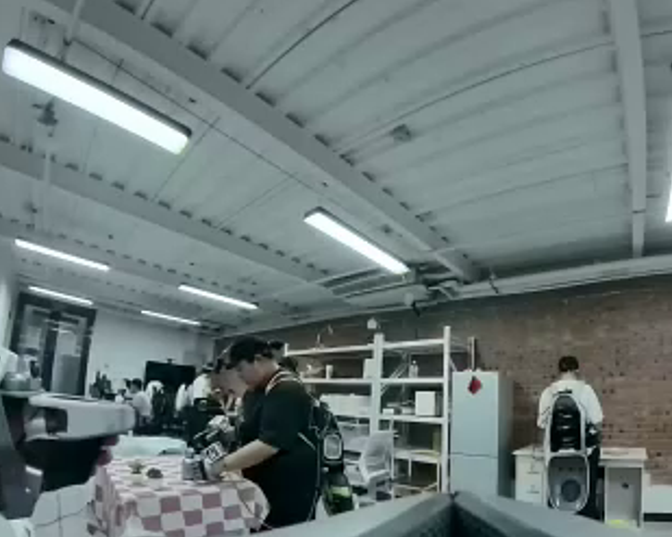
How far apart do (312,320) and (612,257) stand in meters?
4.56

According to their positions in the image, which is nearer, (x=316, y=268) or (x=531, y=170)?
(x=531, y=170)

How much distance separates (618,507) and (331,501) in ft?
8.81

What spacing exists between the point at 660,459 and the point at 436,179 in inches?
131.03

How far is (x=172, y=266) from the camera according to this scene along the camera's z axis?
5224mm

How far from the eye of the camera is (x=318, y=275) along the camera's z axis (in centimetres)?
479.1

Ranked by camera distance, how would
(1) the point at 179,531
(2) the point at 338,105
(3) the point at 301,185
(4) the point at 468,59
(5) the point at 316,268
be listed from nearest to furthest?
1. (1) the point at 179,531
2. (4) the point at 468,59
3. (2) the point at 338,105
4. (3) the point at 301,185
5. (5) the point at 316,268

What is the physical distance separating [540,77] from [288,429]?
7.383 feet

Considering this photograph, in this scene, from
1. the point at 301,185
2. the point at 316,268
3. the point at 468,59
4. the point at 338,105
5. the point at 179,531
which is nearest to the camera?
the point at 179,531

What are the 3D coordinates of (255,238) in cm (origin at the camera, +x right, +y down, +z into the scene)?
(-93.6, -35.9, 408.3)

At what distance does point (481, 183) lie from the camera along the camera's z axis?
2.48 m

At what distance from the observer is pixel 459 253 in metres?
3.62

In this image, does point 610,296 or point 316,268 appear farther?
point 316,268

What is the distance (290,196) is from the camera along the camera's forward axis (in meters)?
3.18

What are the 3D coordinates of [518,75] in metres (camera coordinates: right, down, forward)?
(0.899, -1.122, 1.553)

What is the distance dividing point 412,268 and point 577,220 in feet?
6.69

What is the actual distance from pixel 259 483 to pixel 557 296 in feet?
10.97

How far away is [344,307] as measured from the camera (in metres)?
5.29

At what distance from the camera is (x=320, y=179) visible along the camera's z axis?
2.59 metres

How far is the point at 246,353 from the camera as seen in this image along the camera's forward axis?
173.5cm

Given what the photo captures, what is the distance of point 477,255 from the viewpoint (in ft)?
11.85

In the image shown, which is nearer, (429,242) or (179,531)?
(179,531)

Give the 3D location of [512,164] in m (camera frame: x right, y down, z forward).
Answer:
(1.221, -0.822, 2.180)
